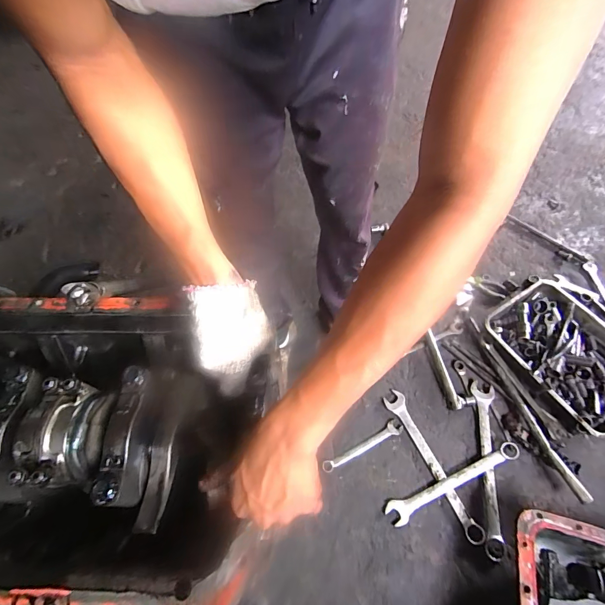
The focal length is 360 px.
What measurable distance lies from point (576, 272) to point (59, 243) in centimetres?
182.6

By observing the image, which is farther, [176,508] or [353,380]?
[176,508]

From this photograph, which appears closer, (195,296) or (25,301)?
(195,296)

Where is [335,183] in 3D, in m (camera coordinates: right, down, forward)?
(0.056, -0.204, 0.614)

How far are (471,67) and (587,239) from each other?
1.490 metres

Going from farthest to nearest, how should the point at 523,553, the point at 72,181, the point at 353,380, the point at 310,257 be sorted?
the point at 72,181 → the point at 310,257 → the point at 523,553 → the point at 353,380

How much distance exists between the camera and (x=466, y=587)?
2.573ft

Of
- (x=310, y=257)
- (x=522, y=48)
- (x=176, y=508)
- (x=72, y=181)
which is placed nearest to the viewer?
(x=522, y=48)

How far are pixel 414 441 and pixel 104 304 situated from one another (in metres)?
0.805

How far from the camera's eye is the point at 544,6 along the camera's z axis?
0.559 ft

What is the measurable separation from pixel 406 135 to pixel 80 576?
1.620 meters

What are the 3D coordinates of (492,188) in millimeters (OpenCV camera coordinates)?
(119, -72, 224)

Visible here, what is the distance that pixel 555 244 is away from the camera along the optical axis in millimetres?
1303

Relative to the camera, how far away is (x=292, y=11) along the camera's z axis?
0.422 metres

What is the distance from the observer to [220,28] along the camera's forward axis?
1.474 ft

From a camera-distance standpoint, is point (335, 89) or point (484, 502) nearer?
point (335, 89)

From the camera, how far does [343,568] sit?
820 mm

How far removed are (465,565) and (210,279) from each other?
2.894 feet

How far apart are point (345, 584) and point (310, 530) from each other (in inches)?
5.11

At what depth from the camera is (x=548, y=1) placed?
169 millimetres

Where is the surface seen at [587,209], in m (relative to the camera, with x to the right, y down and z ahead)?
(1.125, -0.368, 1.410)

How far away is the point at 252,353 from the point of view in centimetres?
38.2

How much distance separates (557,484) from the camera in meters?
0.886
